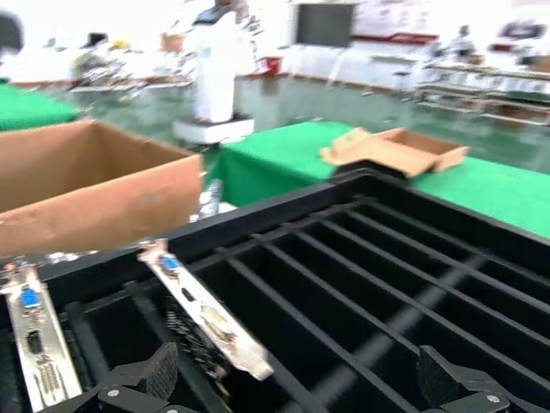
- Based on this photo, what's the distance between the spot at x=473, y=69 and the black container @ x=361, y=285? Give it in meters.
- Just about 5.365 meters.
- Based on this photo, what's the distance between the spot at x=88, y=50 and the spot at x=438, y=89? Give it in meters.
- Just about 4.928 meters.
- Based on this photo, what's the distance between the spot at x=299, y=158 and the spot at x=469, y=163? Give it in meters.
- Just about 0.566 meters.
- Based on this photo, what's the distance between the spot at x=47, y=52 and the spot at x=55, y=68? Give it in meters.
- Just about 0.185 meters.
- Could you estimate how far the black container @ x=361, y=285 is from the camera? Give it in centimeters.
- 26.8 centimeters, roughly.
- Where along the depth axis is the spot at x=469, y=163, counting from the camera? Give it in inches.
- Around 42.6 inches.
